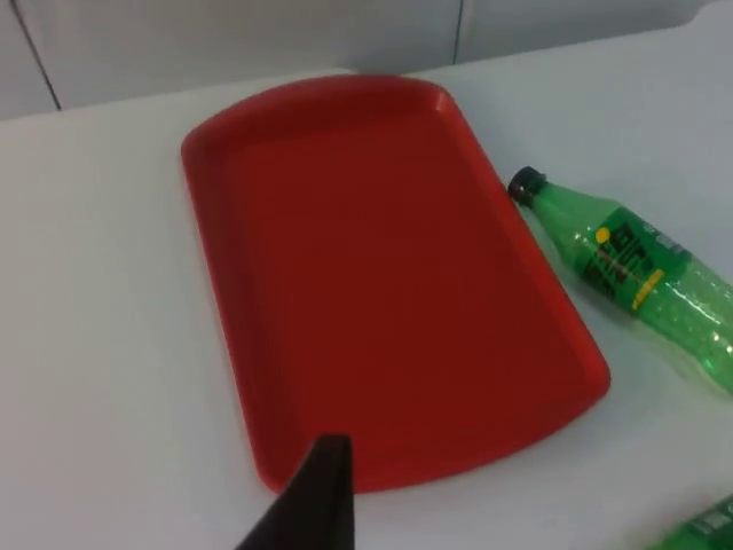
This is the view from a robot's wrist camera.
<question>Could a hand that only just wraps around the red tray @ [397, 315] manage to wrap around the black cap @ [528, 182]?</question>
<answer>yes</answer>
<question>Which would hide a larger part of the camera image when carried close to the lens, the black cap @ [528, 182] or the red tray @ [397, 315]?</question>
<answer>the red tray</answer>
